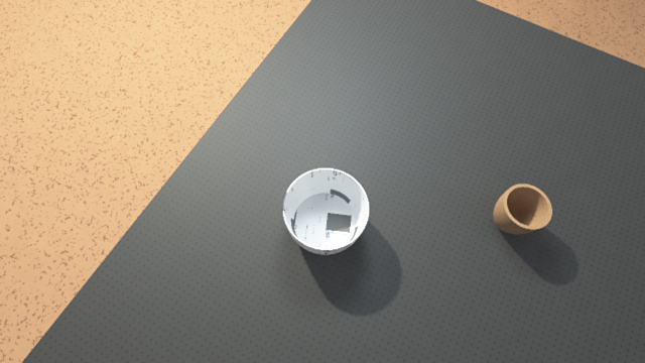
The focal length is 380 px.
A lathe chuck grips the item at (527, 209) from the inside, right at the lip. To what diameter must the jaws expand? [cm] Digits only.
5.9
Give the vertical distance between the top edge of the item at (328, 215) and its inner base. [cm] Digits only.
6.7
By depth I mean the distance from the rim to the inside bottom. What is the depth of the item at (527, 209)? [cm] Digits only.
6.1
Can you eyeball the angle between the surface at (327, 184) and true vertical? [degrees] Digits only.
12
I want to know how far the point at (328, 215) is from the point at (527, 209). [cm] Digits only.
30.5
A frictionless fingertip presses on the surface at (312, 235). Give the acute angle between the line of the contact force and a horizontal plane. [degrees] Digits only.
90
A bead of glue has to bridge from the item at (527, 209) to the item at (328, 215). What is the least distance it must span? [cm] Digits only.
19.3
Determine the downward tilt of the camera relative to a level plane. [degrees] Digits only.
67
